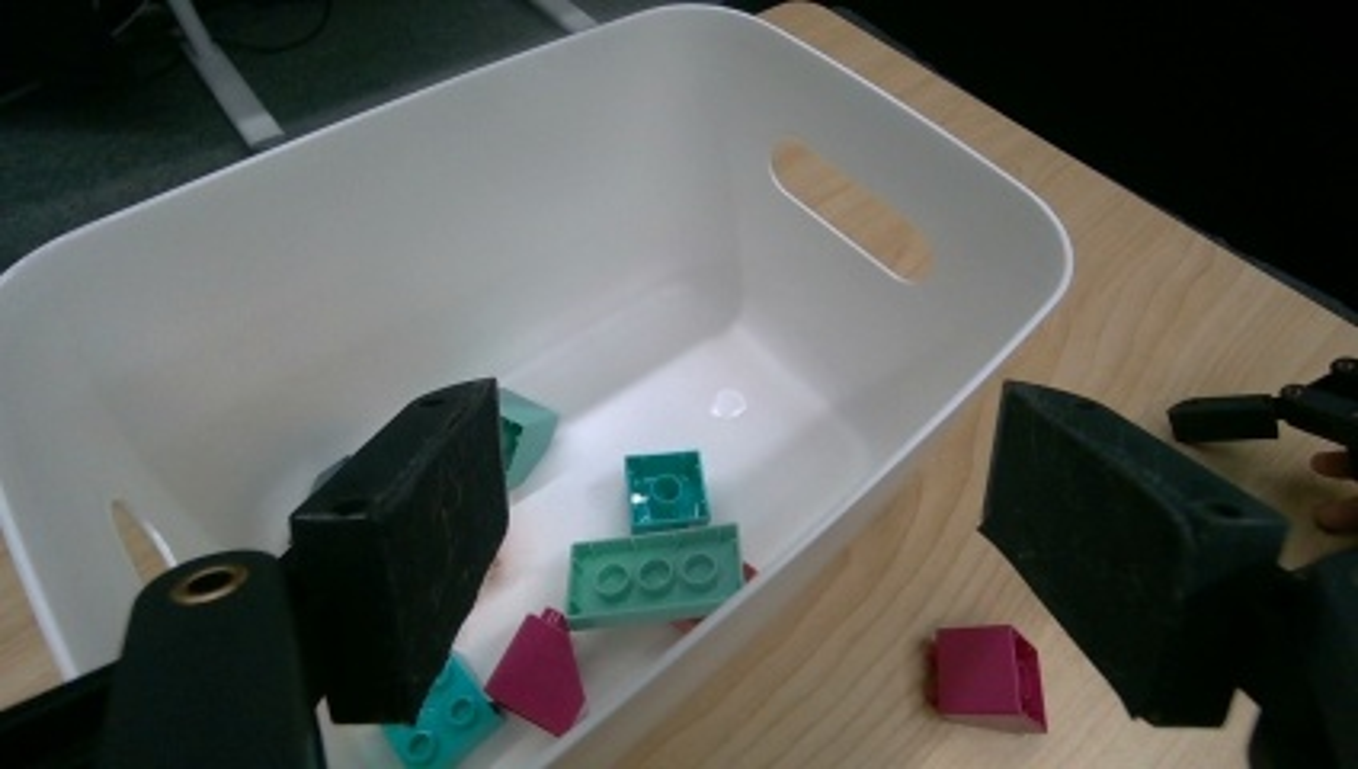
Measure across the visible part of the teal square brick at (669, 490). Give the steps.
True size ≈ 3.1 cm
Opposite edges: (628, 495), (704, 486)
Size in the image = √((704 - 628)² + (495 - 486)²) = 77 px
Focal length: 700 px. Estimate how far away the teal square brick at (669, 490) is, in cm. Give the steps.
Distance from the camera = focal length × true size / size in the image = 700 × 3.1 / 77 = 28.2 cm
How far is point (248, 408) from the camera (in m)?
0.25
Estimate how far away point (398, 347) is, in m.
0.28
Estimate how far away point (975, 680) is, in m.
0.25
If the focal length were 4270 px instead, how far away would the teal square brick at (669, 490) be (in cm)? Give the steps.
Distance from the camera = focal length × true size / size in the image = 4270 × 3.1 / 77 = 171.9 cm
